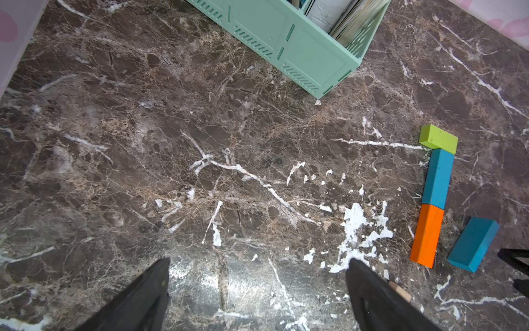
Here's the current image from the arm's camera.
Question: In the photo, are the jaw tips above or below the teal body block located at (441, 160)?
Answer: below

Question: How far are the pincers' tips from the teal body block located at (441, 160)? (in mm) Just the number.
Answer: 374

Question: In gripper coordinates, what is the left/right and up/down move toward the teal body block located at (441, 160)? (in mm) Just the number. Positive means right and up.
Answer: 304, -43

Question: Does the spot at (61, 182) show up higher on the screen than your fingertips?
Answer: yes

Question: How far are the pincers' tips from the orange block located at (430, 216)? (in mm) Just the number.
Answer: 339

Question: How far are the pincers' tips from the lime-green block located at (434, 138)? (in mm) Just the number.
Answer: 372

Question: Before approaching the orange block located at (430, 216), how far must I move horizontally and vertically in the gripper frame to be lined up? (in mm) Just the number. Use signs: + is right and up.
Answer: 274, -112

